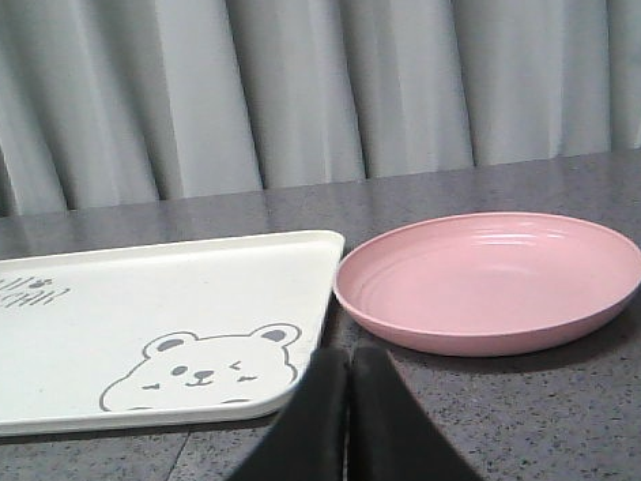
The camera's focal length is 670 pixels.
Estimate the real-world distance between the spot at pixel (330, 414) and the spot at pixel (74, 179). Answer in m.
0.846
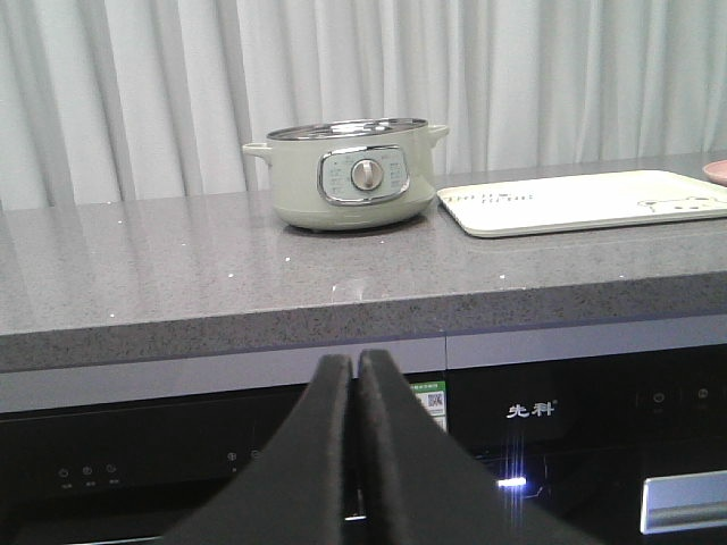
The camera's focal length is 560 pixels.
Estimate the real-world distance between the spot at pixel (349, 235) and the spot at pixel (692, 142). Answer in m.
0.832
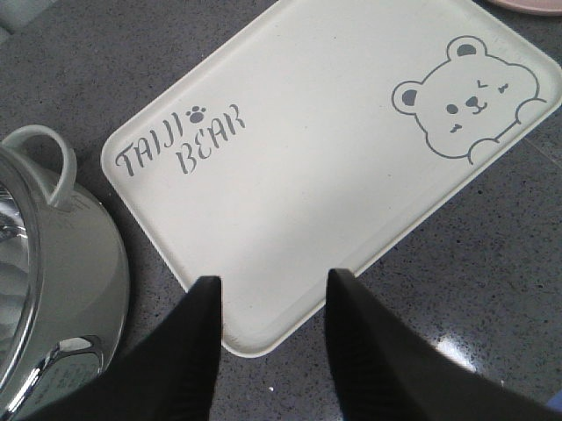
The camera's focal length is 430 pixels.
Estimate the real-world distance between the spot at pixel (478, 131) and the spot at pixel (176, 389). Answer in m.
0.382
